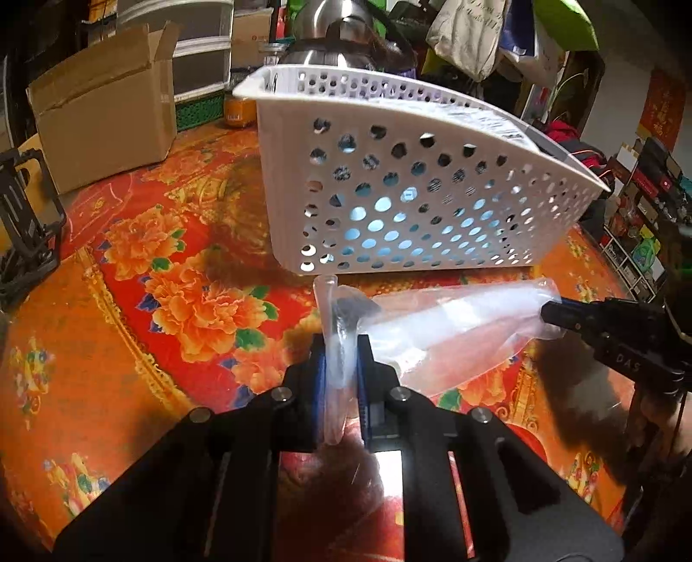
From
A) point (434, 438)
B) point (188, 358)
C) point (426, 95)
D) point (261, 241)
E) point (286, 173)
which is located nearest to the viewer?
point (434, 438)

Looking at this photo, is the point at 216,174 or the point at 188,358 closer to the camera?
the point at 188,358

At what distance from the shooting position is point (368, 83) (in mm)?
237

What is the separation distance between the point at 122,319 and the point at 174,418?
0.083m

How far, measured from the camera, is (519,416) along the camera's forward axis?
131 millimetres

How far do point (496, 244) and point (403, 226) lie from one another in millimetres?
87

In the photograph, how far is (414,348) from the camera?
14.5 centimetres

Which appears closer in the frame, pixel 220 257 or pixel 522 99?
pixel 220 257

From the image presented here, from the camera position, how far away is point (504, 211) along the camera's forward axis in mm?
142

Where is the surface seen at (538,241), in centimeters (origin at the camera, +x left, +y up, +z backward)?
(-17.2, 2.8, -18.1)

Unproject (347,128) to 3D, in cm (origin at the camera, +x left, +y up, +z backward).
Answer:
(-0.4, 5.7, -9.4)

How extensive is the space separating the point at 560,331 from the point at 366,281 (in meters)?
0.183

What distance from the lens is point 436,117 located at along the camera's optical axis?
0.090 m

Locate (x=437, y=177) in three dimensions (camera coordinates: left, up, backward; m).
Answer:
(-0.048, 0.047, -0.118)

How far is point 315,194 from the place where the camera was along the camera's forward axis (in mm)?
122

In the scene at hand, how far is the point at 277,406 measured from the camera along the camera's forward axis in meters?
0.073

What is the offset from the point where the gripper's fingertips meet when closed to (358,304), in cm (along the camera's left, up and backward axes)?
(-1.1, 1.8, -1.0)

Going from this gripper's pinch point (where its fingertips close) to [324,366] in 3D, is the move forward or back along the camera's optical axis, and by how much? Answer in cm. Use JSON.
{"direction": "back", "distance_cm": 2.7}

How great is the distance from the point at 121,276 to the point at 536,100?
2.542 meters

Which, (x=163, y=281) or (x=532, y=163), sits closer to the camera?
(x=532, y=163)

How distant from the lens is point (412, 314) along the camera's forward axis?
15.1cm

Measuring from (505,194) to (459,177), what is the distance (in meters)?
0.038

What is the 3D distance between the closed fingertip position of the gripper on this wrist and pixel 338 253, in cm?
5.5

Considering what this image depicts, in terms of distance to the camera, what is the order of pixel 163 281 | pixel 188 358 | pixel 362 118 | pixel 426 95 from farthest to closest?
1. pixel 426 95
2. pixel 163 281
3. pixel 188 358
4. pixel 362 118

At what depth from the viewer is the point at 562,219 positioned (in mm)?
159

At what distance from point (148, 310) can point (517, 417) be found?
0.264 metres

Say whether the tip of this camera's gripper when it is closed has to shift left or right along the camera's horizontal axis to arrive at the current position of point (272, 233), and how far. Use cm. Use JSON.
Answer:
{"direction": "left", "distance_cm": 4.0}
